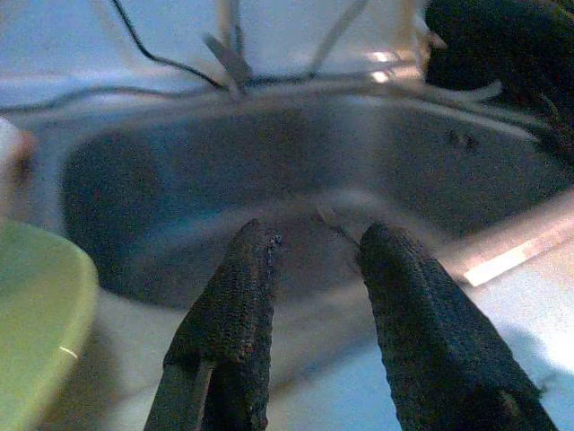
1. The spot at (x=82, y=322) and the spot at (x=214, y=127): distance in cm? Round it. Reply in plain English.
Around 38 centimeters, point to point.
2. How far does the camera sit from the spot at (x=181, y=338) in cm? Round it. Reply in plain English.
About 6 centimeters from the camera.
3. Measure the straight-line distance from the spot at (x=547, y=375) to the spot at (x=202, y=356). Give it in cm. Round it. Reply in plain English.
13 centimeters or so.
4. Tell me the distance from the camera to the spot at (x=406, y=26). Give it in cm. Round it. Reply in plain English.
I'd estimate 64 centimeters.
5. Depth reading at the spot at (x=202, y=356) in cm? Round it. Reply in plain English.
Approximately 6 centimeters.
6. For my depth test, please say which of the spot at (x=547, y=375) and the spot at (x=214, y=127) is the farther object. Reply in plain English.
The spot at (x=214, y=127).
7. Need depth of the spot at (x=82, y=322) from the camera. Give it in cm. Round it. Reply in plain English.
Close to 12 centimeters.
